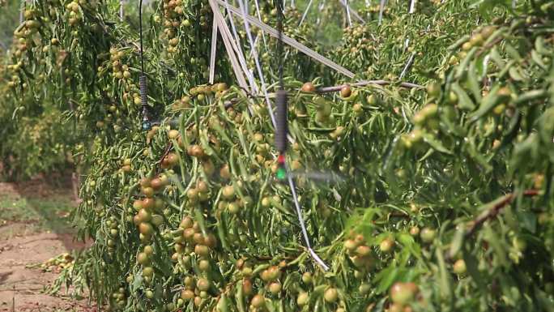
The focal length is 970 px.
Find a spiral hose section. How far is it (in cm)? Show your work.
Location: (281, 121)
Opposite edges: (281, 90), (281, 153)
Size in the image = 153 - 90 = 63 px
True size: about 12.5 cm
Distance = focal length * true size / size in the image = 970 * 12.5 / 63 = 192.5 cm
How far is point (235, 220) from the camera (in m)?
2.095
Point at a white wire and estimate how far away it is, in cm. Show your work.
Location: (304, 225)
Opposite edges: (288, 175), (324, 270)
Size in the image = sqrt((324 - 288)^2 + (270 - 175)^2) = 102 px
True size: about 21.8 cm
Distance = focal length * true size / size in the image = 970 * 21.8 / 102 = 207.3 cm
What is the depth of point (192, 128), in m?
2.189
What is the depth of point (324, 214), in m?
2.170
